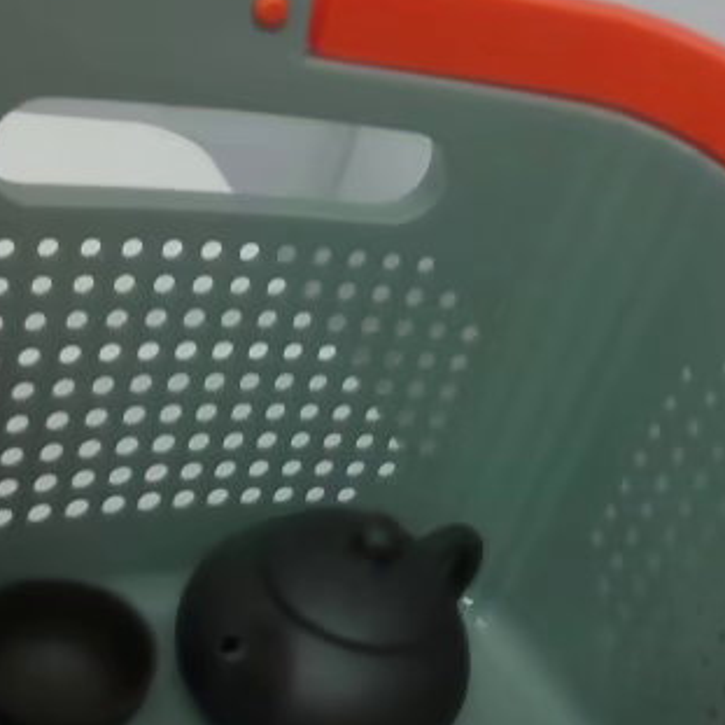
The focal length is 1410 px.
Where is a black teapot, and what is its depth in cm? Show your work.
Pixel: (320, 625)
Endpoints: (175, 626), (467, 658)
Apparent size = √((467 − 175)² + (658 − 626)²) = 294 px
True size ≈ 7.8 cm
Depth = focal length × true size / apparent size = 1410 × 7.8 / 294 = 37.4 cm
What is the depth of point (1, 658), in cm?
35.2
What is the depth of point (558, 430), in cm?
41.4
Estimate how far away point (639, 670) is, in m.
0.404
